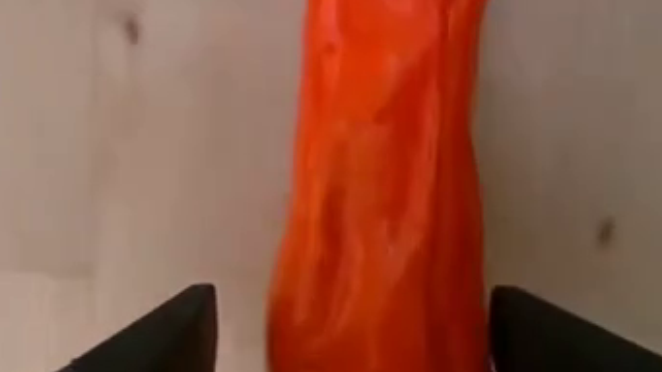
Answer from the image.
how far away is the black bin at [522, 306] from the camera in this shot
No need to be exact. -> I don't see a black bin.
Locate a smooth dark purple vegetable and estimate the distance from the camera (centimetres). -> No smooth dark purple vegetable in view, so I can't say.
The carrot at [389, 190] is how far from the camera? No need to be exact. -> 9 cm
Say how far the point at [22, 334] is from the point at [618, 128]. No need to be exact. -> 13 cm
